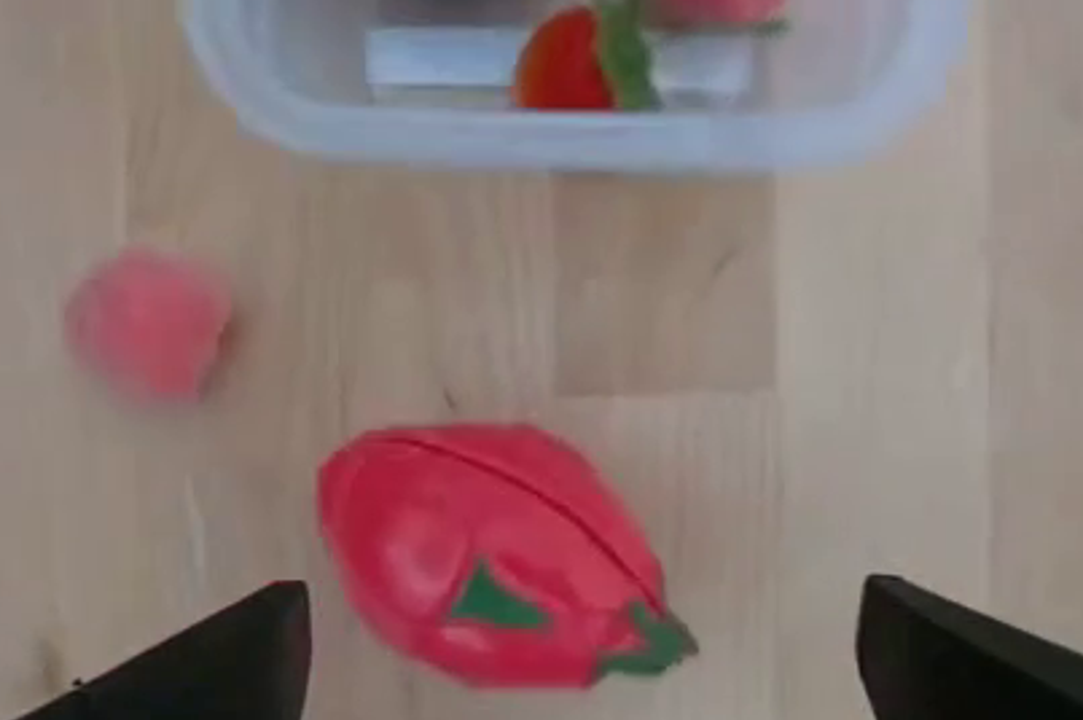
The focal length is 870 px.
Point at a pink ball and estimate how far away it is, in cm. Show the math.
Location: (151, 312)
Edge pixels: (116, 383), (177, 261)
Span in the image = sqrt((177 - 116)^2 + (383 - 261)^2) = 136 px
True span: about 2.7 cm
Depth = focal length * true span / span in the image = 870 * 2.7 / 136 = 17.3 cm
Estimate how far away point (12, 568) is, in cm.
19.5
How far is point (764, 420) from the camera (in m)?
0.189
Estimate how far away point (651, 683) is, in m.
0.192
